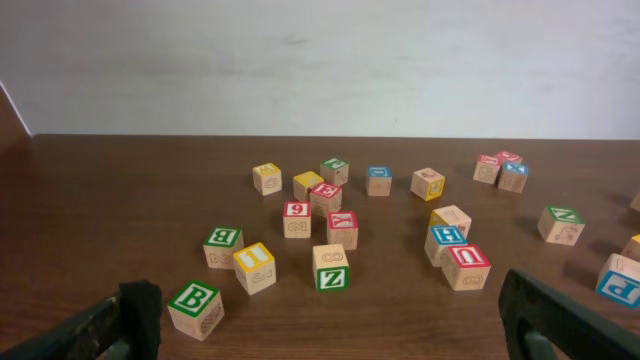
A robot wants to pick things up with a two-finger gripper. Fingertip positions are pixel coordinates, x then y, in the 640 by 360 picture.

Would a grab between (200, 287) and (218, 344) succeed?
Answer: Yes

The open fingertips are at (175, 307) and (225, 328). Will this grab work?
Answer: Yes

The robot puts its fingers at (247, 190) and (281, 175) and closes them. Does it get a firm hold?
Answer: Yes

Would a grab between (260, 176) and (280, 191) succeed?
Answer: Yes

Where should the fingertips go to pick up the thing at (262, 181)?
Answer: [[241, 191], [294, 179]]

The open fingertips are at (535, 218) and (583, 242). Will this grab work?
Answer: Yes

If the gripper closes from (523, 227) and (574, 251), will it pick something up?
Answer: No

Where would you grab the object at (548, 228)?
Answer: [[521, 226], [593, 234]]

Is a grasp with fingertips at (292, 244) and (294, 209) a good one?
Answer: Yes

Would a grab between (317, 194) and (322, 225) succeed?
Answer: No

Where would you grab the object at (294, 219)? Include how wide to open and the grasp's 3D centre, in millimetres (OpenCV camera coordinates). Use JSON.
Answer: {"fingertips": [[276, 225], [319, 226]], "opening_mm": 51, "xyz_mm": [-26, 52, 380]}

